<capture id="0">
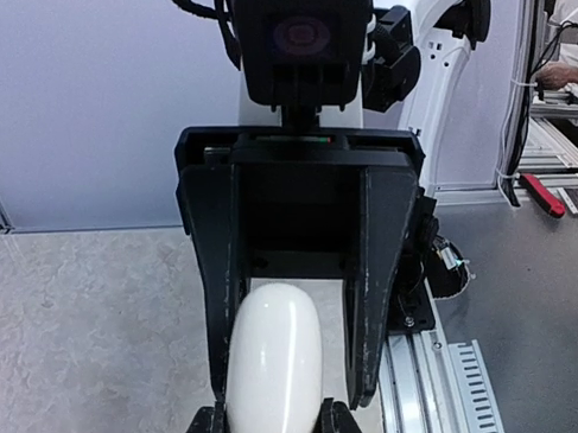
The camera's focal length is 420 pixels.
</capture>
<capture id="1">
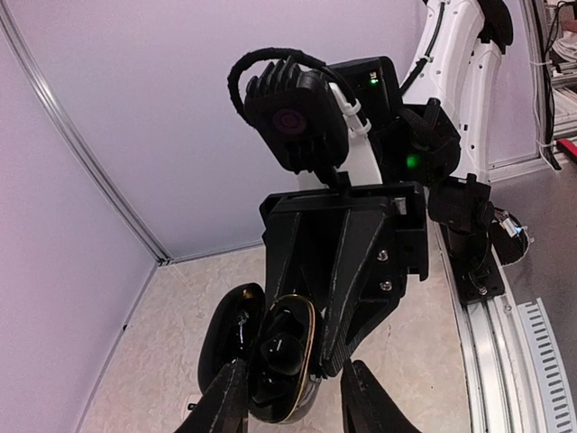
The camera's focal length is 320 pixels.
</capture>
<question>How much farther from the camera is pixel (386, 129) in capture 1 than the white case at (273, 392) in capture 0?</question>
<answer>5.7 inches</answer>
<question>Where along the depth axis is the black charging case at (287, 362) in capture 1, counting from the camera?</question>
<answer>4.2 inches</answer>
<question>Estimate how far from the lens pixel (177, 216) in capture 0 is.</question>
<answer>30.1 inches</answer>
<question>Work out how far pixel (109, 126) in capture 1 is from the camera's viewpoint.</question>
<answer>25.8 inches</answer>
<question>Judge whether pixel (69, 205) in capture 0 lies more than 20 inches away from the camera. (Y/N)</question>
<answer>Y</answer>
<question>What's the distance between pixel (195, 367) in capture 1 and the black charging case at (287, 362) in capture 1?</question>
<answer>19.0 inches</answer>
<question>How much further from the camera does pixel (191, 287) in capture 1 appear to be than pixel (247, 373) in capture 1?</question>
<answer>23.0 inches</answer>
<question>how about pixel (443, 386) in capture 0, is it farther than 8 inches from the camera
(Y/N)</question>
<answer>Y</answer>
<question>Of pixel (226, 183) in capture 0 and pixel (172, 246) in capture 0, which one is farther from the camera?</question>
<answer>pixel (172, 246) in capture 0</answer>
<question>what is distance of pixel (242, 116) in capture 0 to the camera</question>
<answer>6.5 inches</answer>
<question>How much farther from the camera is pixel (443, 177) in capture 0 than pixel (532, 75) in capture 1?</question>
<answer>11.0 inches</answer>
